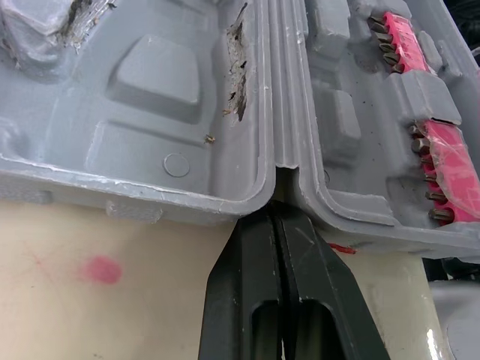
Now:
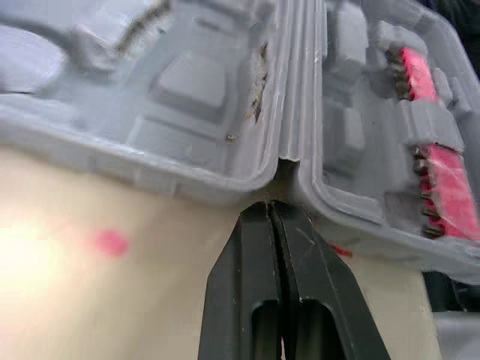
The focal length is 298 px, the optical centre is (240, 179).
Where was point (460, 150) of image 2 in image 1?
[458, 122]
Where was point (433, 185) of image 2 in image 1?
[435, 166]
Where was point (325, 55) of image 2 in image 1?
[306, 33]
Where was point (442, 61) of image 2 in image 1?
[425, 23]
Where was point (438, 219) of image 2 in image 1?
[445, 202]
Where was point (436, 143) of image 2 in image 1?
[433, 118]
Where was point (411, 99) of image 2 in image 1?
[401, 71]
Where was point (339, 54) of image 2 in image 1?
[321, 29]
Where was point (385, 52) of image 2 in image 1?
[367, 19]
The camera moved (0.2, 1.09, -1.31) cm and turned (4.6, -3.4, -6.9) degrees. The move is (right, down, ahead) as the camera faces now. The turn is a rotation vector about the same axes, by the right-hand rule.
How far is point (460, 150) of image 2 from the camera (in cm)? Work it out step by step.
Match in image 1: (458, 122)
Lens distortion: small
Without the rotation = (458, 122) rotated by (-4.6, 3.4, 6.9) degrees = (488, 173)
Disparity in x = 488 − 460 = 28 px
Pixels from centre = 488 − 240 = 248 px
Depth = (focal length × move right − pixels from centre × move ahead) ÷ disparity = (298 × 0.2 − 248 × (-1.31)) ÷ 28 = (59.6 − (-324.88)) ÷ 28 = 384.48 ÷ 28 = 13.7 cm
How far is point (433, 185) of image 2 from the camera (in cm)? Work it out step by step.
Match in image 1: (435, 166)
Lens distortion: small
Without the rotation = (435, 166) rotated by (-4.6, 3.4, 6.9) degrees = (461, 216)
Disparity in y = 216 − 185 = 31 px
Pixels from centre = 216 − 179 = 37 px
Depth = (focal length × move down − pixels from centre × move ahead) ÷ disparity = (298 × 1.09 − 37 × (-1.31)) ÷ 31 = (324.82 − (-48.47)) ÷ 31 = 373.29 ÷ 31 = 12.0 cm
